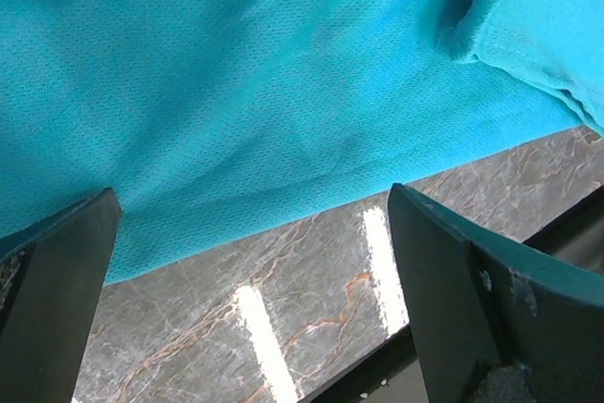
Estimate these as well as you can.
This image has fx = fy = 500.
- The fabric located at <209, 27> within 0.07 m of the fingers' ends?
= yes
